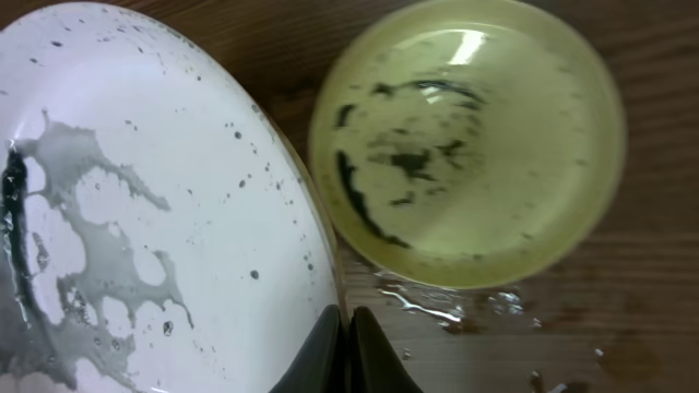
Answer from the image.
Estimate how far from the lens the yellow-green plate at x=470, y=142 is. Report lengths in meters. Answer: The depth is 0.230 meters.
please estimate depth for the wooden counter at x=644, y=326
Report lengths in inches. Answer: 9.4 inches.
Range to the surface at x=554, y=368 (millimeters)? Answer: Maybe 266 millimeters.
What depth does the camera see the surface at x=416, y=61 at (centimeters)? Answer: 22.6 centimeters.
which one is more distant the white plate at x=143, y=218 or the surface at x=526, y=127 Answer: The surface at x=526, y=127, I'd say.
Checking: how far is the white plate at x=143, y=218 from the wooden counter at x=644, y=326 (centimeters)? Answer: Looks like 30.9 centimeters.
